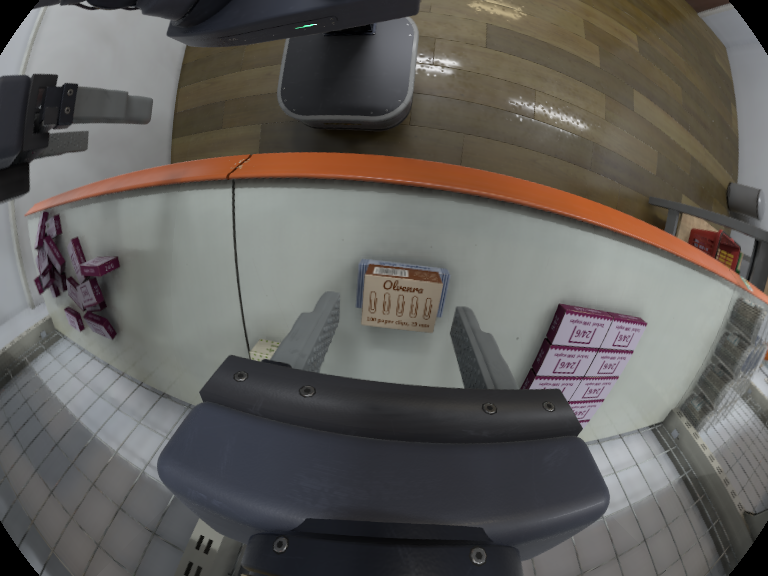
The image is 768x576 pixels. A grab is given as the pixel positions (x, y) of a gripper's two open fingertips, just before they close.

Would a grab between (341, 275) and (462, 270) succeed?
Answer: Yes

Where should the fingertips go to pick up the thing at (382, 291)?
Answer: [[350, 254], [444, 322]]

